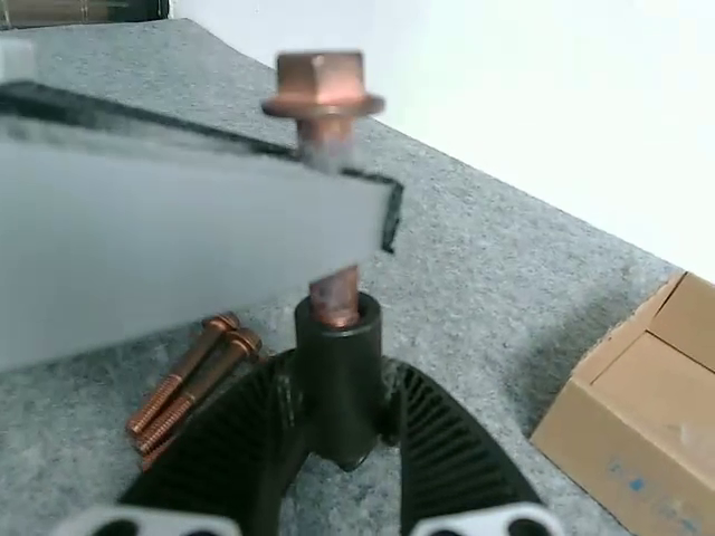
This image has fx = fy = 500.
Looking at this photo, what's the depth of the black sleeve near (x=340, y=375)?
=> 10.9 centimetres.
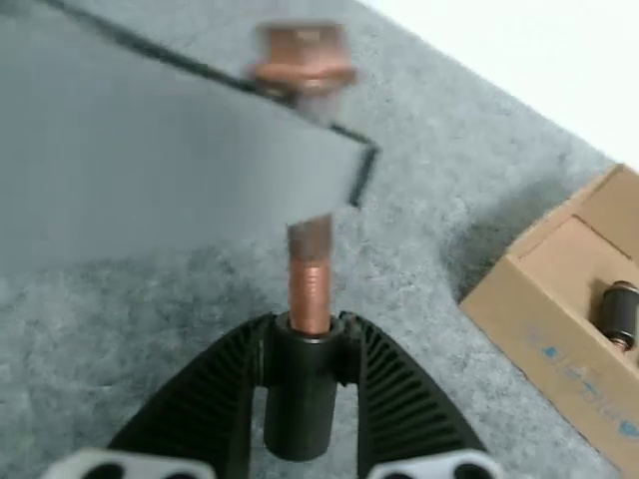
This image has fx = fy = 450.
Looking at this photo, what's the depth of pixel (x=357, y=375)?
=> 10.9 centimetres.
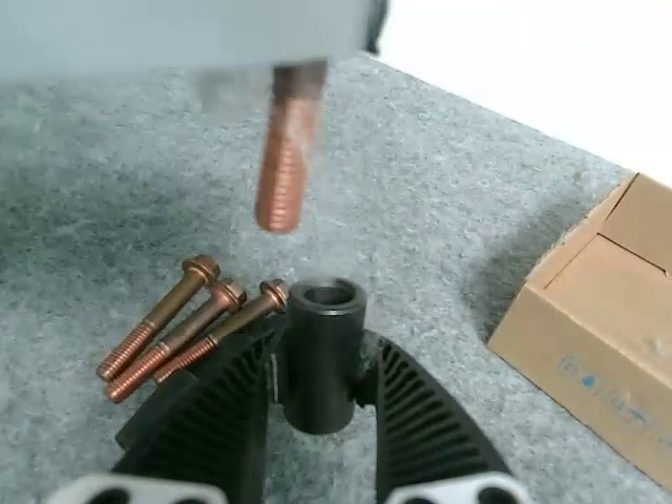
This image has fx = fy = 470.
Looking at this photo, what's the depth of the tabletop near (x=441, y=209)?
=> 33.1 centimetres.
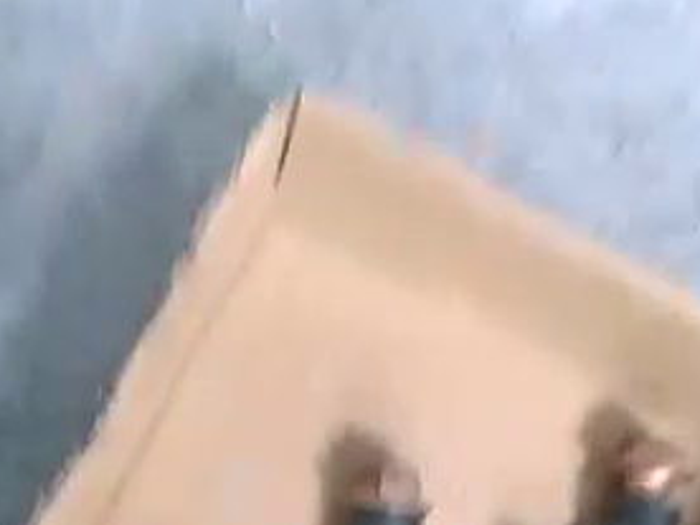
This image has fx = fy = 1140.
Looking at this photo, what's the depth of the cardboard box near (x=467, y=313)?
=> 28.3 centimetres.
